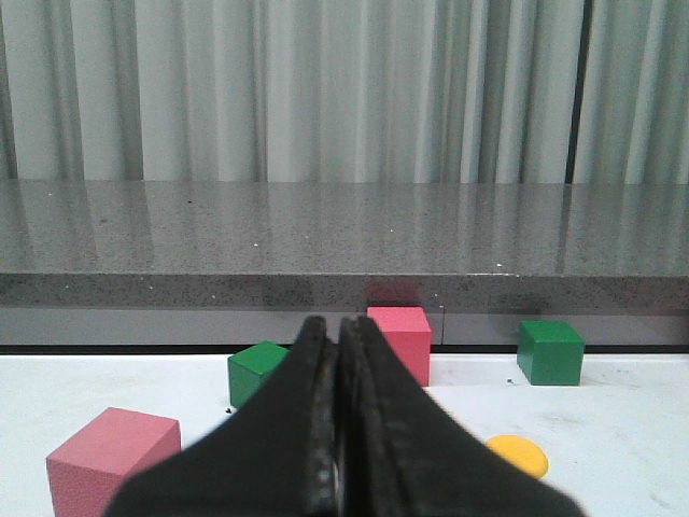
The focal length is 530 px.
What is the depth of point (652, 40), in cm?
111.3
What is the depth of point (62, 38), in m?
1.130
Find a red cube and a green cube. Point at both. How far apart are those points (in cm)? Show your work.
Red cube: pixel (123, 442), depth ≈ 34.5 cm
Green cube: pixel (551, 349), depth ≈ 52.0 cm
Difference across the image ≈ 34.6 cm
Depth difference = 52.0 - 34.5 = 17.5 cm
Distance = √(difference across the image² + depth difference²) = √(34.6² + 17.5²) = 38.8 cm
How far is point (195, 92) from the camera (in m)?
1.161
